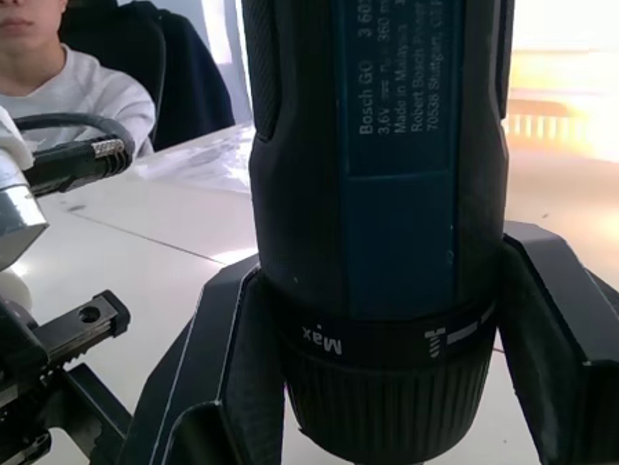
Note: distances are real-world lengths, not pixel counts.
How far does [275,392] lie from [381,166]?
4.1cm

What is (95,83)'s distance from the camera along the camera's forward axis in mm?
898

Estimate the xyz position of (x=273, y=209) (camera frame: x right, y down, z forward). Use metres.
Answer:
(-0.005, -0.003, 0.074)

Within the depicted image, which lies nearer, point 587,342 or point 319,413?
point 587,342

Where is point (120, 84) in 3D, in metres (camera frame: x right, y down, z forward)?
(-0.320, -0.250, 0.910)

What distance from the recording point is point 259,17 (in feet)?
0.214

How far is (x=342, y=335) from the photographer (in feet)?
0.250

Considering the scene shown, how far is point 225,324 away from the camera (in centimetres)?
7.1

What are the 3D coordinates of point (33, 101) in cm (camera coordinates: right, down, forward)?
(-45.3, -21.5, 88.1)

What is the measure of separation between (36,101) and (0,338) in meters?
0.881

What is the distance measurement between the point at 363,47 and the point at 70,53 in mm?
987

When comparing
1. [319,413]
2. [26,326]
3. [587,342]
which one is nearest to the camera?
[587,342]

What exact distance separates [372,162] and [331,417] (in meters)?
0.044

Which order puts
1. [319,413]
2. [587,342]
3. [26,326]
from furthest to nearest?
[26,326] > [319,413] > [587,342]

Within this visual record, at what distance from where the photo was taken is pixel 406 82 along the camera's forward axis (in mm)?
62

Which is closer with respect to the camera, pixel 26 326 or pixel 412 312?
pixel 412 312

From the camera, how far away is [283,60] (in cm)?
6.5

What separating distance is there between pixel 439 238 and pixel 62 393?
115mm

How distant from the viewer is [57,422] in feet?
0.480

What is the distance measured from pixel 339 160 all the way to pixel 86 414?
0.357 ft

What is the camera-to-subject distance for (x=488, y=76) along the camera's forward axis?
0.064 metres

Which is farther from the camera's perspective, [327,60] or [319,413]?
[319,413]

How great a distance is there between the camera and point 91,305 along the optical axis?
149 millimetres
